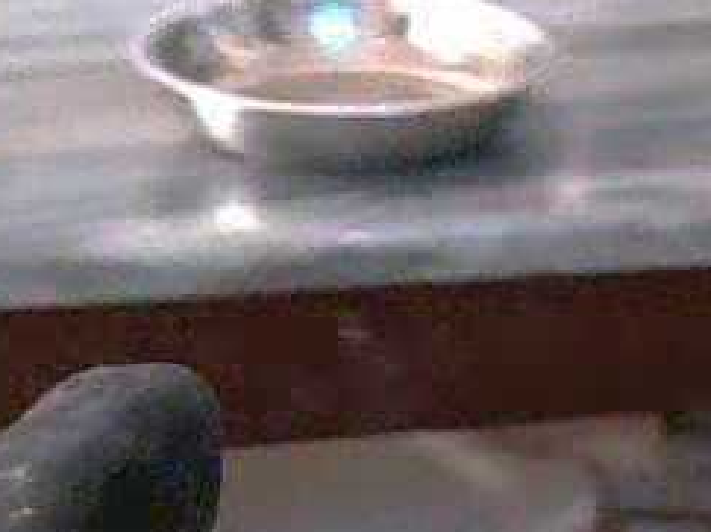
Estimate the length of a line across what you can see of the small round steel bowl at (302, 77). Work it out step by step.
Real span ≈ 12.3 cm
Edge pixels: (148, 77), (530, 77)
Apparent span = 530 − 148 = 382 px
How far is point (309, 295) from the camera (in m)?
0.335
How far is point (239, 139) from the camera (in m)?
0.369
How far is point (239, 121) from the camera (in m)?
0.363
